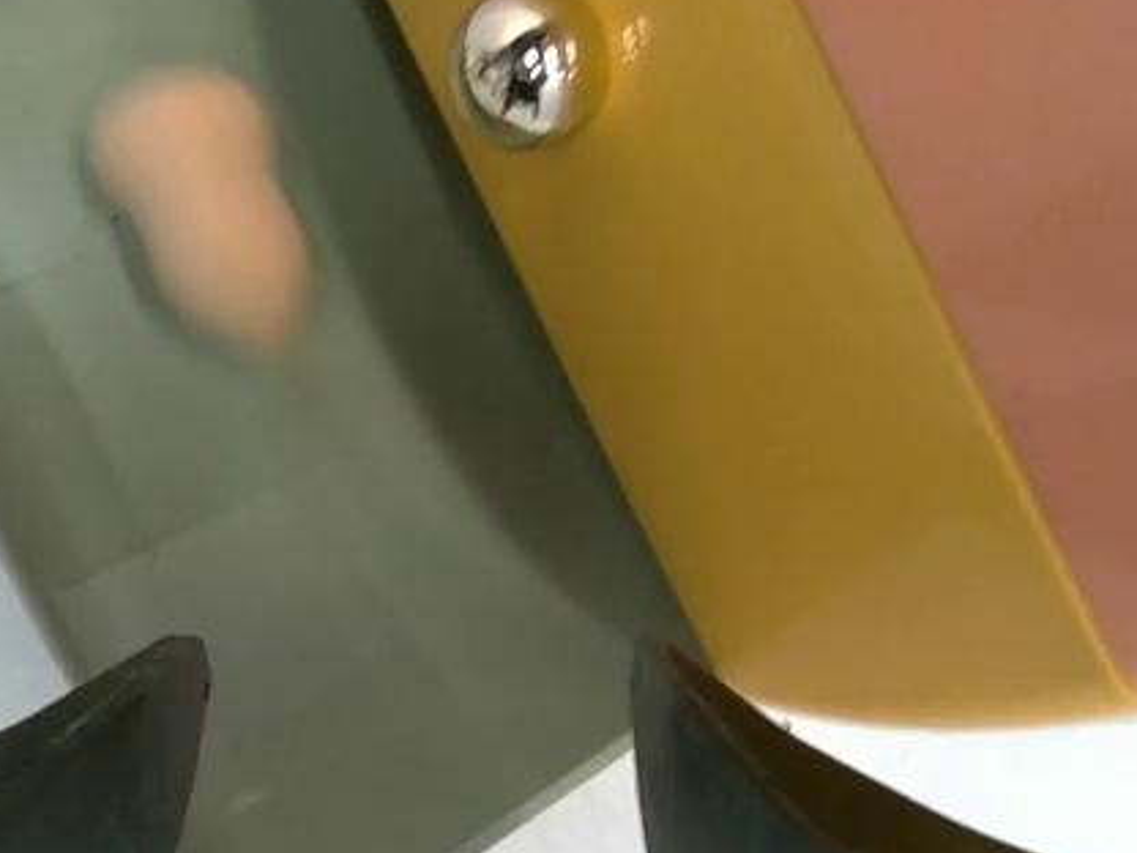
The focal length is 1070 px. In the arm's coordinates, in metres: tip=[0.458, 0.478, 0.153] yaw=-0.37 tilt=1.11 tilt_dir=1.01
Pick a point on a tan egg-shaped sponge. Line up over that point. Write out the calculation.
Tan egg-shaped sponge: at (181, 146)
Where the gripper would land: (299, 689)
Offset right in the picture: about -0.030 m
Offset up in the picture: about 0.118 m
Picture right, in the arm's axes = (cos(yaw), sin(yaw)) = (cos(-0.37), sin(-0.37)) = (0.932, -0.362)
Picture up, in the arm's axes = (-sin(yaw), cos(yaw)) = (0.362, 0.932)
Move = offset right * picture right + offset up * picture up = -0.030 * (0.932, -0.362) + 0.118 * (0.362, 0.932) = (0.015, 0.121) m
Target = tip + move = (0.458, 0.478) + (0.015, 0.121) = (0.473, 0.599) m
Length of the move = sqrt(0.015^2 + 0.121^2) = 0.122 m
Lined up to begin with (within 0.02 m)? 0.122 >= 0.02, so no
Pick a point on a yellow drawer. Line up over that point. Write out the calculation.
Yellow drawer: at (711, 250)
Where the gripper would land: (299, 689)
Offset right in the picture: about 0.032 m
Offset up in the picture: about 0.056 m
Picture right, in the arm's axes = (cos(yaw), sin(yaw)) = (cos(-0.37), sin(-0.37)) = (0.932, -0.362)
Picture up, in the arm's axes = (-sin(yaw), cos(yaw)) = (0.362, 0.932)
Move = offset right * picture right + offset up * picture up = 0.032 * (0.932, -0.362) + 0.056 * (0.362, 0.932) = (0.050, 0.041) m
Target = tip + move = (0.458, 0.478) + (0.050, 0.041) = (0.508, 0.519) m
Length of the move = sqrt(0.050^2 + 0.041^2) = 0.065 m
Lined up to begin with (within 0.02 m)? 0.065 >= 0.02, so no
